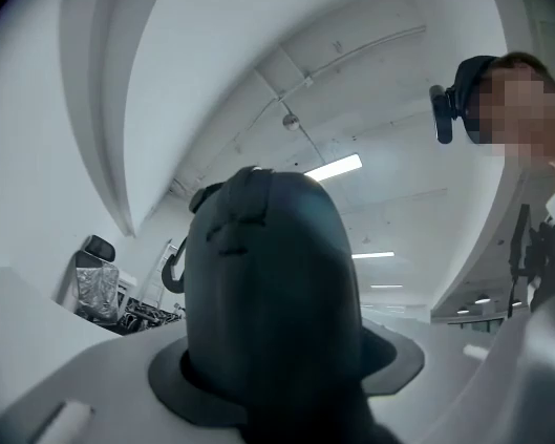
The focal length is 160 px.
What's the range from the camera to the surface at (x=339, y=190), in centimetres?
Its depth is about 301.6 cm.
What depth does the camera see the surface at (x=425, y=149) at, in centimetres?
It's about 169.9 cm away.
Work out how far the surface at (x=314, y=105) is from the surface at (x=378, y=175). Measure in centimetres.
approx 158.9 cm
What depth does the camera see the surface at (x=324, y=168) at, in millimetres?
About 1994 mm from the camera.
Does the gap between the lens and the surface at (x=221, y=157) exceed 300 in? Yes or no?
No.
